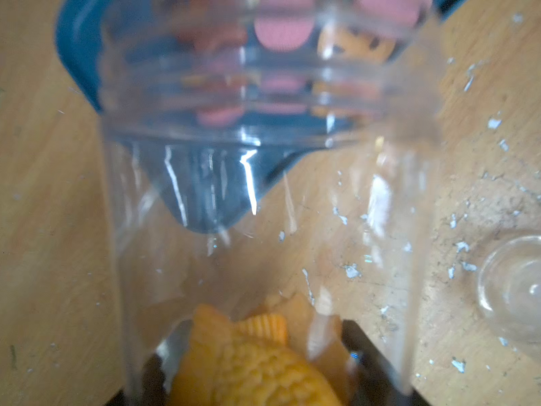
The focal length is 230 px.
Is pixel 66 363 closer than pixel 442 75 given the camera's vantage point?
No

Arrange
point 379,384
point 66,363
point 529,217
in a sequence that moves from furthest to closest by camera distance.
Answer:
point 66,363 → point 529,217 → point 379,384

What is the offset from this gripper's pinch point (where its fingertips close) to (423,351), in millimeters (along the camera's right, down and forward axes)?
(99, 36, 51)

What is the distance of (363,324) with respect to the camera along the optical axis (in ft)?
0.486

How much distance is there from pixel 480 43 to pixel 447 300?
0.148 meters

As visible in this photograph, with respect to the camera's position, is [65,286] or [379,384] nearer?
[379,384]

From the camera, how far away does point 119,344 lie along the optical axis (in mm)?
182

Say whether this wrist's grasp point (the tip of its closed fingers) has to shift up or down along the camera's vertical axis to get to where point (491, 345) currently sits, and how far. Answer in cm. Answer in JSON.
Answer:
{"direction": "down", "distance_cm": 2.9}

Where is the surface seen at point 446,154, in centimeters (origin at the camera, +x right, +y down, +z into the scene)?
(10.8, -2.8, 14.4)

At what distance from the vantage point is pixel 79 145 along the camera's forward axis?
0.617ft

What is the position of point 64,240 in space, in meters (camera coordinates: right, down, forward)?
(-0.179, 0.031, 0.191)

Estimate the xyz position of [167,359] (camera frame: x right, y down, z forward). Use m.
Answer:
(-0.031, 0.044, 0.068)

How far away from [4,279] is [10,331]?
0.045 metres

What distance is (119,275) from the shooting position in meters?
0.182

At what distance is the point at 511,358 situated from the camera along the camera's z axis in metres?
0.138

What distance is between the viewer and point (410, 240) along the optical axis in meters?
0.149

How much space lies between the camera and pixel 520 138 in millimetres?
138

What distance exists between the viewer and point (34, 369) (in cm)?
19.6

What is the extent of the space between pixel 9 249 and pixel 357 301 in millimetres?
302

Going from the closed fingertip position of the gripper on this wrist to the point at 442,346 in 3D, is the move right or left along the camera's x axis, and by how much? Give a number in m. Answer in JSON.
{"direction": "right", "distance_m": 0.110}

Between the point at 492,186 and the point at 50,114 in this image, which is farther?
the point at 50,114

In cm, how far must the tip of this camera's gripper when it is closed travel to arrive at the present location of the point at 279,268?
6.6

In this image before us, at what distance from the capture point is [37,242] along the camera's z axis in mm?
196

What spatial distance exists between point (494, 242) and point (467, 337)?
57 mm

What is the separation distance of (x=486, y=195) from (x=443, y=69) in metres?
0.077

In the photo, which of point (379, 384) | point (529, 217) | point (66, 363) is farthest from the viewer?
point (66, 363)

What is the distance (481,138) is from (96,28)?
0.284m
